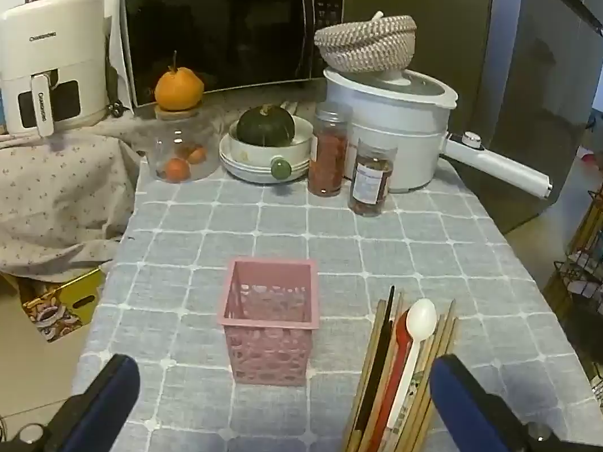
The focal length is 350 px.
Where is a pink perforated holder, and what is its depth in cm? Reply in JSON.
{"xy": [271, 345], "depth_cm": 27.4}
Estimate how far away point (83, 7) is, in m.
0.456
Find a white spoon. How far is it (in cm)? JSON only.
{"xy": [422, 314], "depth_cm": 35.4}
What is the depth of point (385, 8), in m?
0.689
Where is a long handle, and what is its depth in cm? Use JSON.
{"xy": [41, 81], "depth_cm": 47.4}
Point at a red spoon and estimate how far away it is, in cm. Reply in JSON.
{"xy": [404, 339], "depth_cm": 34.6}
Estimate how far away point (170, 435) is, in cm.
28.0
